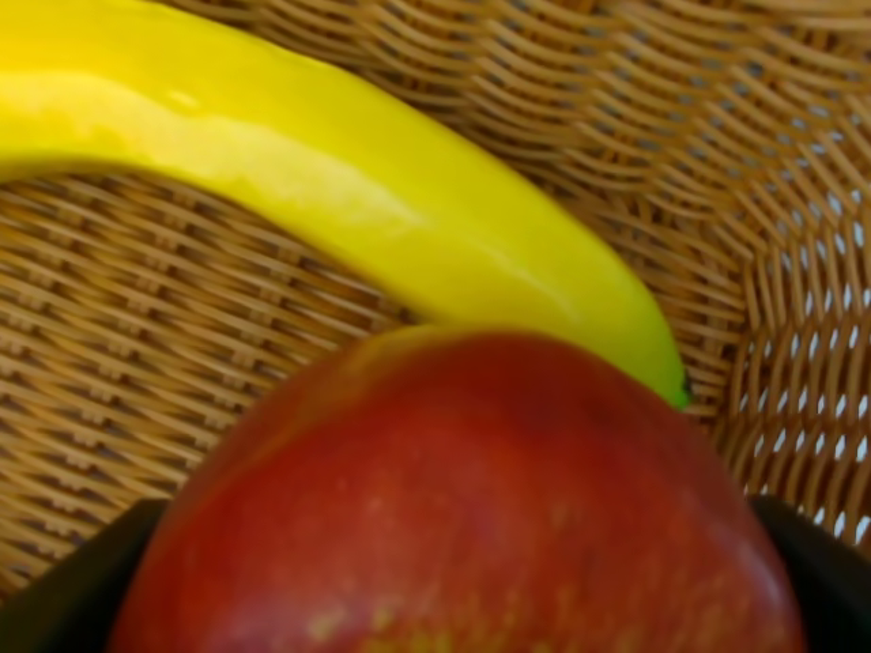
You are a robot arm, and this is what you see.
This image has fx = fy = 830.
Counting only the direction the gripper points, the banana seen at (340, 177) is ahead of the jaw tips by 4.9 centimetres.
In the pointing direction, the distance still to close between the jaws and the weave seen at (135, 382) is 6.5 centimetres.
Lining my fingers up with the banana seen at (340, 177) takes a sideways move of 1.8 centimetres to the left.
